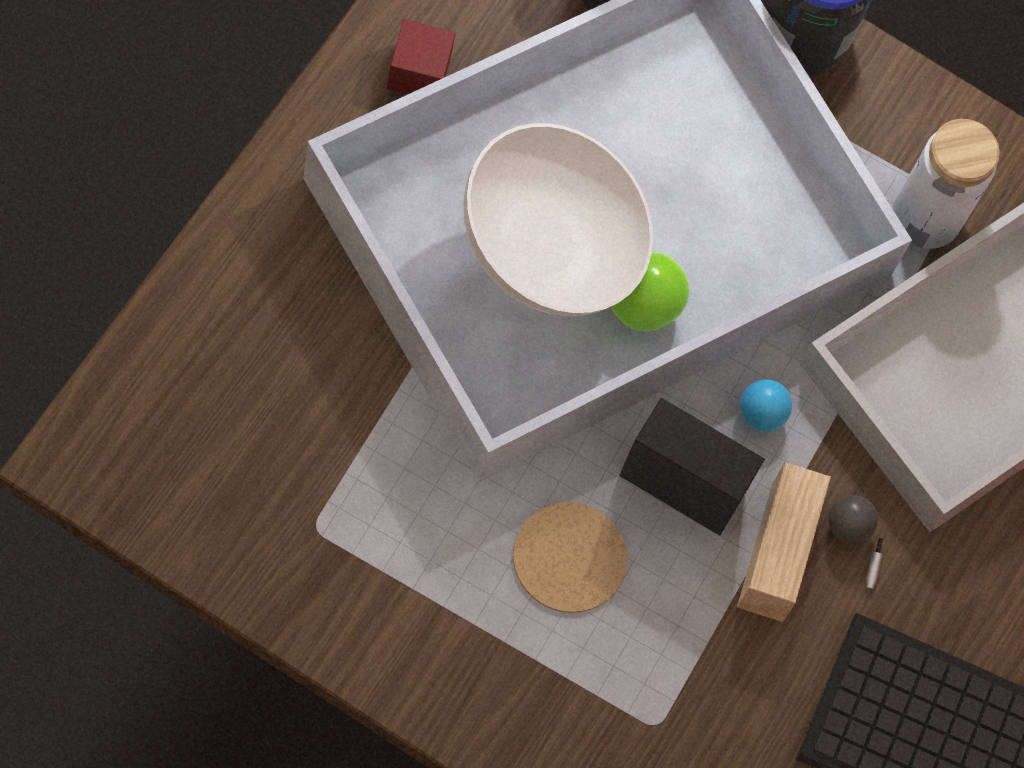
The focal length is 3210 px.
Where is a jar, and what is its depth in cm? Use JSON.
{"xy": [947, 182], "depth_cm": 259.1}
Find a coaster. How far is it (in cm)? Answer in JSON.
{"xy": [570, 557], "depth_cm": 257.6}
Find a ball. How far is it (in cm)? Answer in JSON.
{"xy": [853, 519], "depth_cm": 257.8}
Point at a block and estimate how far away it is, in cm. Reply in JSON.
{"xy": [419, 57], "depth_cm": 267.0}
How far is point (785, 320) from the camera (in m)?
2.647
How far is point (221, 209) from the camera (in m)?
2.652
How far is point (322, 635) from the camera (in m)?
2.536
